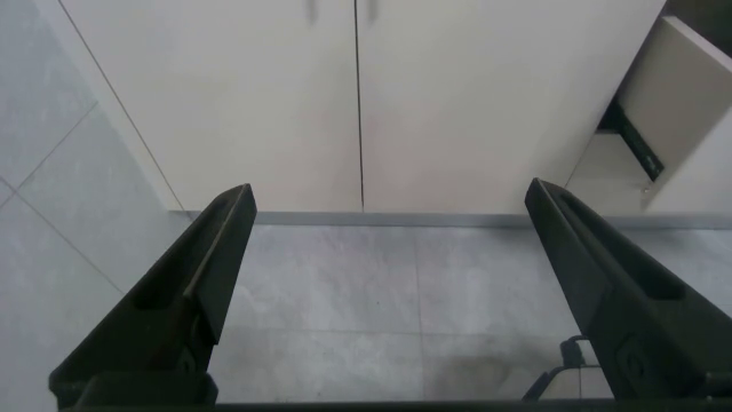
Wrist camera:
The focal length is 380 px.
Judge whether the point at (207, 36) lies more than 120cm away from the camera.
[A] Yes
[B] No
B
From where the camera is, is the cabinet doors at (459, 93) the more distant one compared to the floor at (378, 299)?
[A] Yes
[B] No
B
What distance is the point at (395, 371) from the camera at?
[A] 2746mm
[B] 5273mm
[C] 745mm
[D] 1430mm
C
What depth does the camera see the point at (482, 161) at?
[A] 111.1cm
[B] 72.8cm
B
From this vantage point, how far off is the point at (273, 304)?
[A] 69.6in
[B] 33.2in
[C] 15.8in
B
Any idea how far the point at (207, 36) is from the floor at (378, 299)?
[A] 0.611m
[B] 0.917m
A
